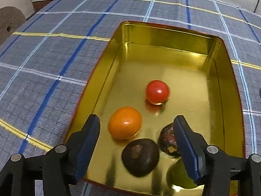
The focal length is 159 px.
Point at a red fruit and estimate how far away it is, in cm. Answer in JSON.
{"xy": [157, 92], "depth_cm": 19.3}
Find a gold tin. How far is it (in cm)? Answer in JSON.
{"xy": [237, 98], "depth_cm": 16.1}
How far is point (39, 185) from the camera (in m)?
0.130
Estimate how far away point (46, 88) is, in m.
0.224
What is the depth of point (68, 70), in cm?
25.0
